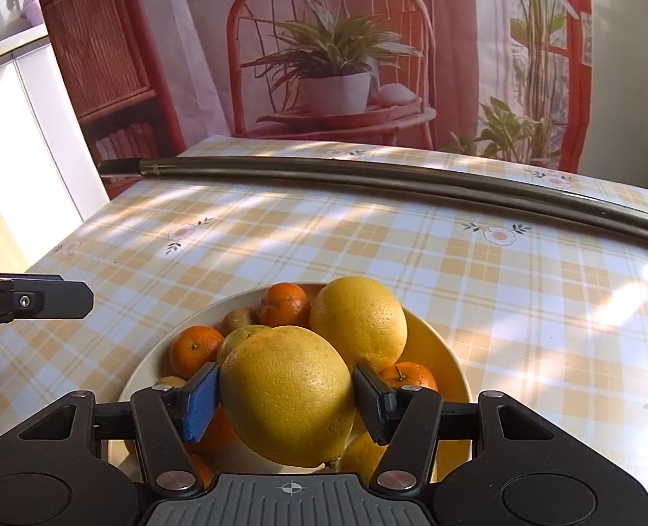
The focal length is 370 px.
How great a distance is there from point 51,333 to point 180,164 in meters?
0.309

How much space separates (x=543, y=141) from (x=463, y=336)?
0.835 metres

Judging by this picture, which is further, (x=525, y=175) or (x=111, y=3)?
(x=111, y=3)

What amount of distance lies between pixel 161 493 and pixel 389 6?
78.6 cm

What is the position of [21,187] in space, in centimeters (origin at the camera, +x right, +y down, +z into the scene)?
(-96.9, -26.5, 91.1)

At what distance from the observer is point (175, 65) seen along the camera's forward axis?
60.1 cm

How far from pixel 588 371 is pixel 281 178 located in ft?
1.251

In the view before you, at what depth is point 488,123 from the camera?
0.789 meters

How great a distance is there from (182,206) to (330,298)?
30.4cm

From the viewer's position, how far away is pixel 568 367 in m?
0.204

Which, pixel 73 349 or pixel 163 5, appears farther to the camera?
pixel 163 5

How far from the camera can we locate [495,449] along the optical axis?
63 millimetres

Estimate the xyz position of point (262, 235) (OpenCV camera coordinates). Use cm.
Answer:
(-5.9, -2.7, 36.4)

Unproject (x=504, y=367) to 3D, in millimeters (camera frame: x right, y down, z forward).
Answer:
(117, 65, 215)

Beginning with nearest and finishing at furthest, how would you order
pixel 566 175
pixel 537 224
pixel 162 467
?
1. pixel 162 467
2. pixel 537 224
3. pixel 566 175

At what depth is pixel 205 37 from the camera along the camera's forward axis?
0.584 meters

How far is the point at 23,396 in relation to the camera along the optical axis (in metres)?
0.224

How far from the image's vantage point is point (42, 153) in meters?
0.961

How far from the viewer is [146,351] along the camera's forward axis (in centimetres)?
25.8

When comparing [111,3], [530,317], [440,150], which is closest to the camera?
[530,317]

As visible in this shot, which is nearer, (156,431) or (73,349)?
(156,431)

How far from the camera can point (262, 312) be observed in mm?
230

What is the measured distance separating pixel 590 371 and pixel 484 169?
0.302 metres
